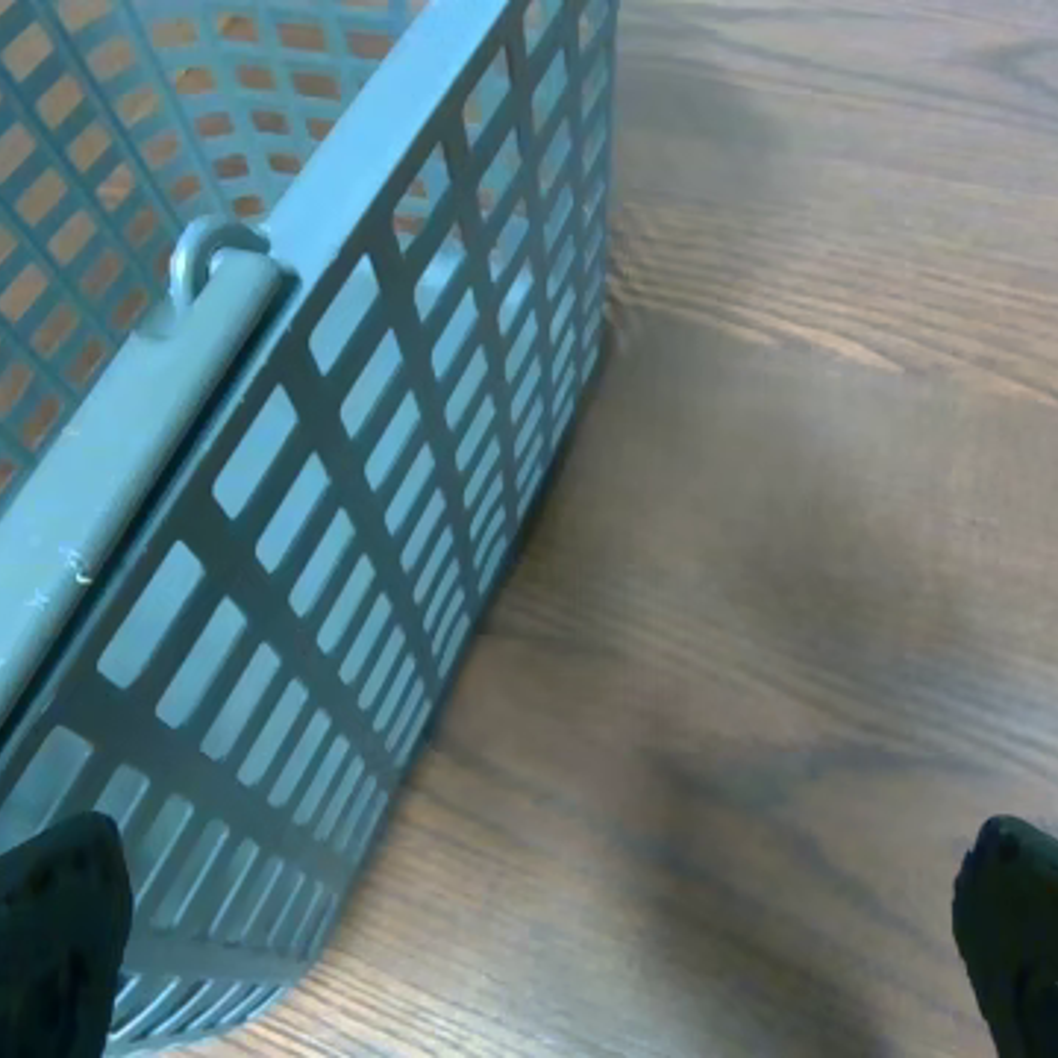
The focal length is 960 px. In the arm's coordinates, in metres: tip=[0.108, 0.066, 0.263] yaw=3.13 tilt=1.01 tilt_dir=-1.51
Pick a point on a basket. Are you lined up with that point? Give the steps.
Basket: pixel (101, 283)
Going straight down, the gripper lands at: (622, 1041)
Error right in the image: about -0.231 m
Error up in the image: about 0.310 m
Image right, in the arm's axes = (cos(yaw), sin(yaw)) = (cos(3.13), sin(3.13)) = (-1.000, 0.012)
Image up, in the arm's axes = (-sin(yaw), cos(yaw)) = (-0.012, -1.000)
Move = error right * image right + error up * image up = -0.231 * (-1.000, 0.012) + 0.310 * (-0.012, -1.000) = (0.227, -0.313) m
Goal = tip + move = (0.108, 0.066) + (0.227, -0.313) = (0.335, -0.247) m
Length of the move = sqrt(0.227^2 + (-0.313)^2) = 0.387 m
Lined up (within 0.02 m)? 0.387 >= 0.02, so no
